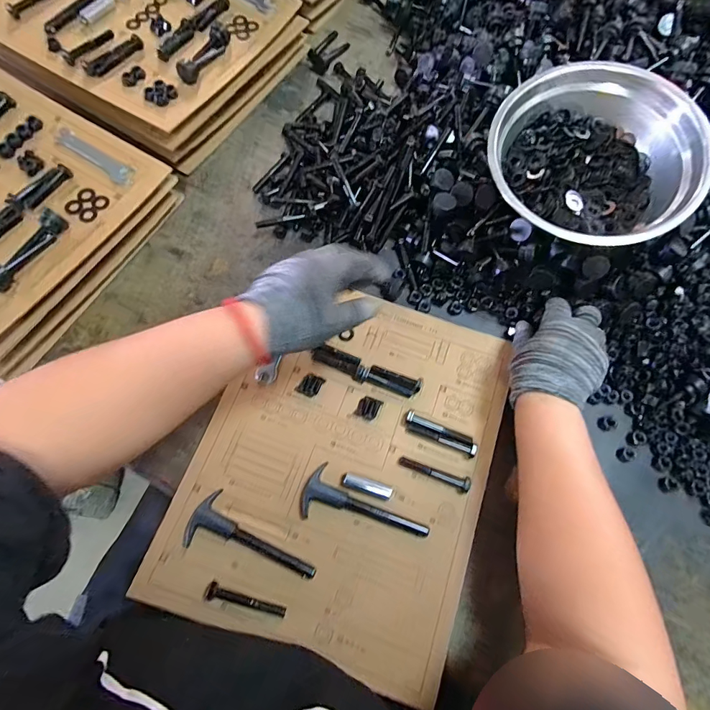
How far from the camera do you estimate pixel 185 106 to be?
0.52m

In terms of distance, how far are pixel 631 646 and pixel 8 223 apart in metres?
0.68

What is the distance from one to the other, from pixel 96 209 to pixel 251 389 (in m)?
0.27

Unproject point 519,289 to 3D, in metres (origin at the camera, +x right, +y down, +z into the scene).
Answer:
(0.200, -0.080, 0.494)

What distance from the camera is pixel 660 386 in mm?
466

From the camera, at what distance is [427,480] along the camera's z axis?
0.44 m

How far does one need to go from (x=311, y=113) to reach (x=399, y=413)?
0.46 m

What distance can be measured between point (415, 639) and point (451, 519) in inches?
4.52

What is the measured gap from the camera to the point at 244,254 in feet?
1.71

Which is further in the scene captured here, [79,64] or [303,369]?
[79,64]

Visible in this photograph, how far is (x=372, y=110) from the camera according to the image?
1.756 ft

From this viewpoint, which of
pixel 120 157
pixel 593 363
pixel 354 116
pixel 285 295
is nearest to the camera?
pixel 285 295

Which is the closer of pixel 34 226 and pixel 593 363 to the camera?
pixel 593 363

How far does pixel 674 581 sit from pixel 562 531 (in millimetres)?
202

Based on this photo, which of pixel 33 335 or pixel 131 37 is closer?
pixel 33 335

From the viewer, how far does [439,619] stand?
0.39 metres

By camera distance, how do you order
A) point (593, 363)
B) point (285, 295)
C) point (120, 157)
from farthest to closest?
1. point (120, 157)
2. point (593, 363)
3. point (285, 295)

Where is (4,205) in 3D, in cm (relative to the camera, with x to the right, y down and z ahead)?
(-38.5, -16.4, 44.8)

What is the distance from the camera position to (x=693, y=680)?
394 mm

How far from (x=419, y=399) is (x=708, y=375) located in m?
0.33

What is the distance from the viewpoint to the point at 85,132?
0.51m

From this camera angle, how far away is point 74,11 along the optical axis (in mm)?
556

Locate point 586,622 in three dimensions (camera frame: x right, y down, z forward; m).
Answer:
(0.173, 0.200, 0.305)
